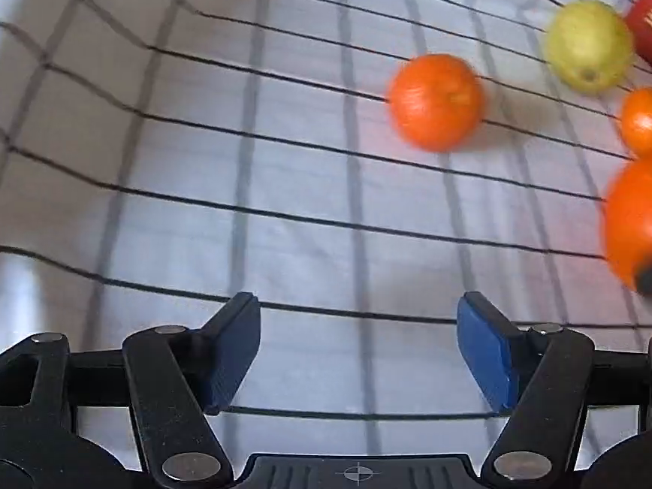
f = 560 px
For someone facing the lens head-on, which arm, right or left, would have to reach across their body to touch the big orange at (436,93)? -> Right
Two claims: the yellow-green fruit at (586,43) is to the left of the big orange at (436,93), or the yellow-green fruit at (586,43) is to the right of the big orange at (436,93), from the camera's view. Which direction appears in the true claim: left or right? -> Right
